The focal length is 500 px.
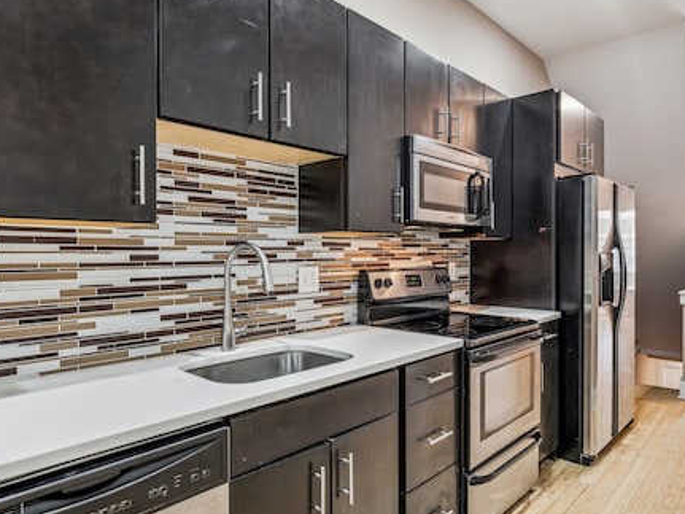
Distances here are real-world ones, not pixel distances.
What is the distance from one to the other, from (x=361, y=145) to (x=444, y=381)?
1013mm

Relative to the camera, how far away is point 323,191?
214 cm

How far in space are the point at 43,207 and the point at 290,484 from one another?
3.13 ft

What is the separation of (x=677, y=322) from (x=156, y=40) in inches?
201

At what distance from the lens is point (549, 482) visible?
8.73ft

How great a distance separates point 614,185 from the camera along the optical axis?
305 cm

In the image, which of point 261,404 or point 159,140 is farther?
point 159,140

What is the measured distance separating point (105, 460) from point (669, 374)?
5196mm

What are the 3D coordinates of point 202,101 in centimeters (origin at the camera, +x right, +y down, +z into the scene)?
(-42, -47, 154)

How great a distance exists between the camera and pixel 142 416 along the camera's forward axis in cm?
119

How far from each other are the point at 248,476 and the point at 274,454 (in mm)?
91

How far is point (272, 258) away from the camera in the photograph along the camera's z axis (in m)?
2.16

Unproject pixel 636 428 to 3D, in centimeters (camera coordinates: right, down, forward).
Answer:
(207, 121, 342)

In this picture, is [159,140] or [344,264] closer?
[159,140]

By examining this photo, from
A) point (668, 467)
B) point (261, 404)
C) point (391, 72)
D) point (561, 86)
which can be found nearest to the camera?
point (261, 404)

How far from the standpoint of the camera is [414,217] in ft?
7.40

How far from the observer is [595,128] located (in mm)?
3400

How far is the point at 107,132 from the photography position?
1.34 m

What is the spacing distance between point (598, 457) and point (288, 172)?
2.48m

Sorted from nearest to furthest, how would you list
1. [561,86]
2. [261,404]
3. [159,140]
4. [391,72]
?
[261,404] < [159,140] < [391,72] < [561,86]

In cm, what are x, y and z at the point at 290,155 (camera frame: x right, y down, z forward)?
(-20, -40, 201)

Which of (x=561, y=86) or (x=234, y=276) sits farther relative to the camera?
(x=561, y=86)

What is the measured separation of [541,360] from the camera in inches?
105
